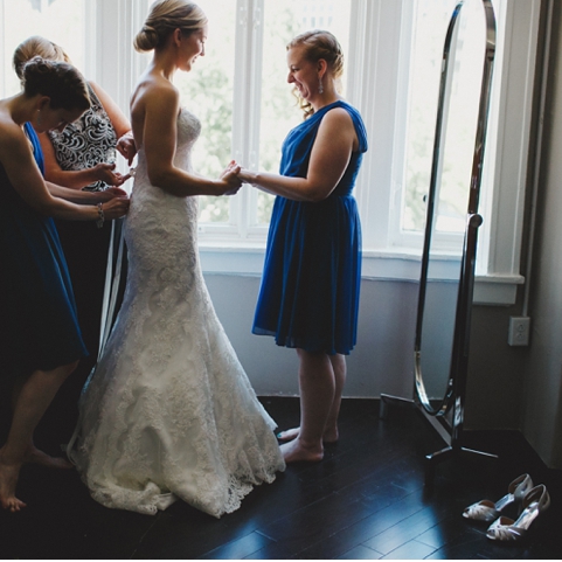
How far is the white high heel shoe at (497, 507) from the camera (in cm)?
263.9
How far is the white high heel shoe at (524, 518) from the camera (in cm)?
253.3
